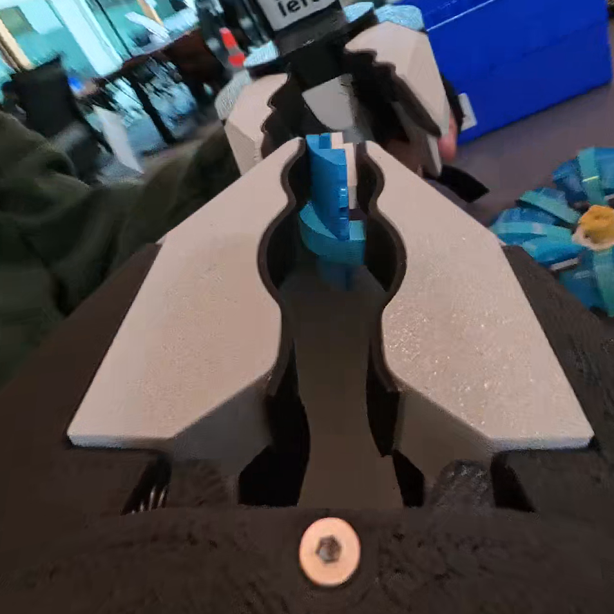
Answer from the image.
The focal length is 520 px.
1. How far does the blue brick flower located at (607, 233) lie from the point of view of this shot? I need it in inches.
Maybe 9.6 in.
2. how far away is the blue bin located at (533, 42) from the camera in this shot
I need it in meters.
Somewhere near 0.353 m.
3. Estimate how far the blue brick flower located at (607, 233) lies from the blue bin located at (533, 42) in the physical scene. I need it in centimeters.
It's about 19.9 cm.
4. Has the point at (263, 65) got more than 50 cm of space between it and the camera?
no
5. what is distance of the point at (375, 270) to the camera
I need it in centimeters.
Roughly 11.0 cm from the viewpoint.
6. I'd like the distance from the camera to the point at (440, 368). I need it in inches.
That's 3.0 in.
